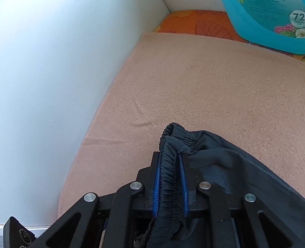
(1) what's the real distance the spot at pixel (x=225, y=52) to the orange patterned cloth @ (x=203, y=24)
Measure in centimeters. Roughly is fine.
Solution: 9cm
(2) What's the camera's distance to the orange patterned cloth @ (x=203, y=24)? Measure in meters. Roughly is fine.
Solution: 0.21m
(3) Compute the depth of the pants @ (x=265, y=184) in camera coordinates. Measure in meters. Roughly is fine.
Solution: 0.10m
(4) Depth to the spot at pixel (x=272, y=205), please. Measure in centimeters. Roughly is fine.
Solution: 9cm
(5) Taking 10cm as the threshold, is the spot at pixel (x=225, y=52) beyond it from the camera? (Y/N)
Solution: Y
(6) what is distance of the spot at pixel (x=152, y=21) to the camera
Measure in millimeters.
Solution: 246mm
